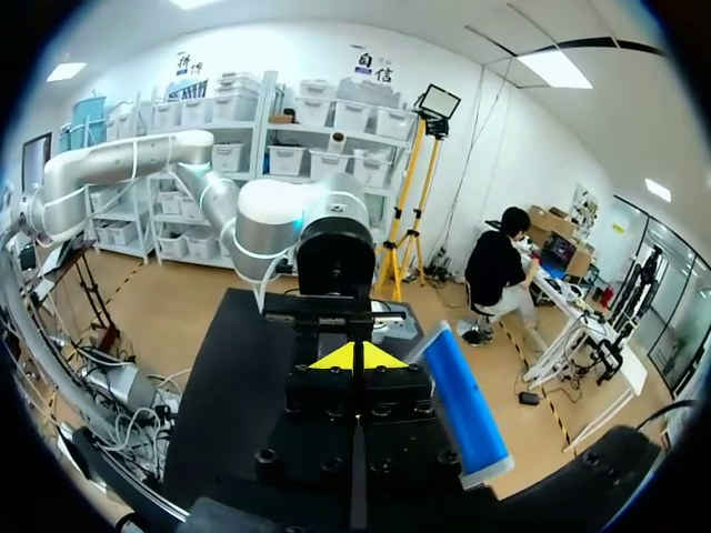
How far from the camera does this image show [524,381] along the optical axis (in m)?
1.41

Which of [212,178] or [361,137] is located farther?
[361,137]

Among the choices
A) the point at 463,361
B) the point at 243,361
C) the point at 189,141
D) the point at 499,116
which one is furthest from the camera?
the point at 499,116

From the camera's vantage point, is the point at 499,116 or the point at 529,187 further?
the point at 529,187

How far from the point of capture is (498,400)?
1270mm

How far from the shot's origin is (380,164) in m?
1.68

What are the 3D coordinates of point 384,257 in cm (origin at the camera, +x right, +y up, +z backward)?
(21.4, 2.3, -204.3)

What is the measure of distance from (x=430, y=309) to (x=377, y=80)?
2.30 m

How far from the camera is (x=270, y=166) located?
162.7 cm

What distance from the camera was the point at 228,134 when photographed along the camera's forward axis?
1.77m

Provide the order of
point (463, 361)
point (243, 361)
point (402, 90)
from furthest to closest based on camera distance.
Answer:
1. point (402, 90)
2. point (243, 361)
3. point (463, 361)

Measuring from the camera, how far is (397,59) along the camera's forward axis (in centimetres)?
165.4

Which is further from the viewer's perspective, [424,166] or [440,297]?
[440,297]

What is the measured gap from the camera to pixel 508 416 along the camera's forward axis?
3.704ft

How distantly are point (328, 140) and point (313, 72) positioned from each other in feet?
2.42

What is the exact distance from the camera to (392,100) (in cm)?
186.3

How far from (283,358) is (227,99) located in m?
1.84

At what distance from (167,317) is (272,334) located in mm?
1488

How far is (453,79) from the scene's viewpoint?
1.78 m

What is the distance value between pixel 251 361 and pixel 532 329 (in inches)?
91.97

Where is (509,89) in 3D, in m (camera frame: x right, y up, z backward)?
(1.793, 2.049, -1.819)

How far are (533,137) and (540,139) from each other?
0.500ft

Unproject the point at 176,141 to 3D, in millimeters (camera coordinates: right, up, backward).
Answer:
(-450, 288, -384)
